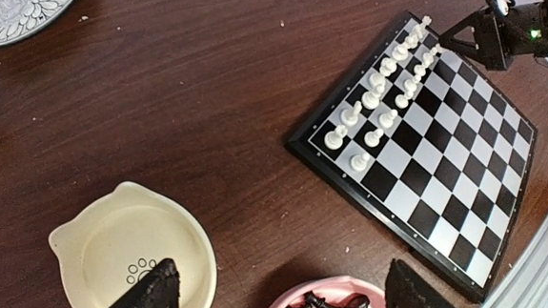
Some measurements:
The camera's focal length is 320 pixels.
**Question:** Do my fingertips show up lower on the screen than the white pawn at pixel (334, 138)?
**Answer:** Yes.

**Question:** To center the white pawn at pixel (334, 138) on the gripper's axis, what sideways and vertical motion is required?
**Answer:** Go 4.8 centimeters to the right and 6.2 centimeters down.

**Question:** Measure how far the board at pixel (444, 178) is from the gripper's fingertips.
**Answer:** approx 28.3 centimeters

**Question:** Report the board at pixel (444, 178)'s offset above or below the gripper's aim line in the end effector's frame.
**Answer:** The TCP, moving up or down in the tool frame to center on the board at pixel (444, 178), needs to go 10.8 centimeters down.

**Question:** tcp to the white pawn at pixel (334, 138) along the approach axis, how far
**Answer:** I'd say 20.4 centimeters.

